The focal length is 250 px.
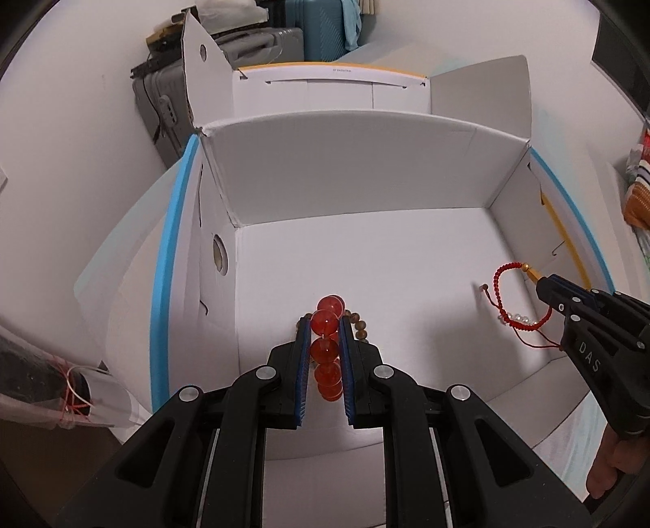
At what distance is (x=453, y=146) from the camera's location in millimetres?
193

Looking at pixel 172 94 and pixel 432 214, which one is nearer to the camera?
pixel 432 214

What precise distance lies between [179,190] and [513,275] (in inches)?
13.16

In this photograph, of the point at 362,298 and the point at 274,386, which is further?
the point at 362,298

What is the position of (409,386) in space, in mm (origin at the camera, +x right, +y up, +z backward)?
(26, -36, -66)

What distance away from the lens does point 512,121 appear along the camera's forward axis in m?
0.198

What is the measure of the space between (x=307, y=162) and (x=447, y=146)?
0.131 metres

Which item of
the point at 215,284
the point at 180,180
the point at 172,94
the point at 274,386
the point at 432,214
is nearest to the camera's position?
the point at 274,386

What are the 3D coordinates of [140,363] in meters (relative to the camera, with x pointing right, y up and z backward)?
(-0.193, -0.102, -0.198)

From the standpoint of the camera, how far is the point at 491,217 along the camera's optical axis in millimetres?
276

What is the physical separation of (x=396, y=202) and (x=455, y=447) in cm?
24.7

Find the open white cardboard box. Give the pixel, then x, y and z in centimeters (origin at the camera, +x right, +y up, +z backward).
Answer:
(366, 163), at (3.7, 9.1, -20.4)

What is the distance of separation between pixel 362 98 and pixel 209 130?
303mm

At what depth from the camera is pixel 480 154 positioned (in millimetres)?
204

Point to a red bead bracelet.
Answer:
[325, 345]

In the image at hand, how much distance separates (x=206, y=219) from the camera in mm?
163

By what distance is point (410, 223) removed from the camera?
0.262 m

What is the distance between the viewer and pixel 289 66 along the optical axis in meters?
0.296

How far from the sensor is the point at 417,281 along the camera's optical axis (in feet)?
0.754
